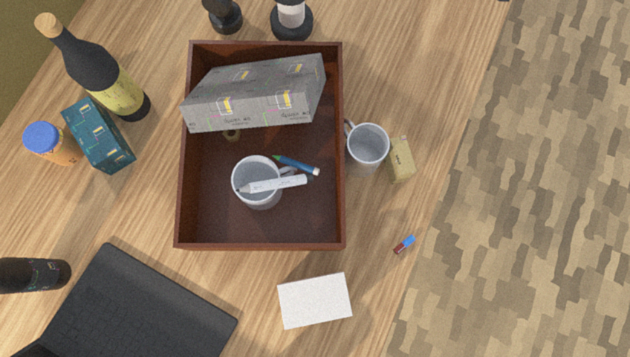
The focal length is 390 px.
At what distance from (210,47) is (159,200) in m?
0.328

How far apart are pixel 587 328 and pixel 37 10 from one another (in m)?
2.133

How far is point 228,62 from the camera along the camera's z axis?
2.749 ft

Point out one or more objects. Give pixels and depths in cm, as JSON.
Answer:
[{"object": "jar", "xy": [52, 143], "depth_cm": 73.5}, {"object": "marker", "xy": [297, 164], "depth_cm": 74.3}, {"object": "mug", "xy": [364, 148], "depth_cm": 84.9}]

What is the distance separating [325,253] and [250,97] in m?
0.347

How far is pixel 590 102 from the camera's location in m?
1.874

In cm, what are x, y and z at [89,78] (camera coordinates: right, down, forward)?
(-38.2, -16.9, 66.6)

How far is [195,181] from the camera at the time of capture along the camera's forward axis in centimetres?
78.6

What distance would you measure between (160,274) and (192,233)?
0.336ft

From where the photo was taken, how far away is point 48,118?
33.42 inches

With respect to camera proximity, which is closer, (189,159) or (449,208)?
(189,159)

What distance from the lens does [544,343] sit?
1.624m

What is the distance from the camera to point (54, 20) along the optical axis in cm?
56.8

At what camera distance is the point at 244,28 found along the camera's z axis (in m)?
0.910

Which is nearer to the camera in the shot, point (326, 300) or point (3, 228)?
point (326, 300)

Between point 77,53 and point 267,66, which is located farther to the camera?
point 267,66

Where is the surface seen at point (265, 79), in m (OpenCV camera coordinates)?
(-0.088, -0.176, 0.705)

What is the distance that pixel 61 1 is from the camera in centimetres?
85.5
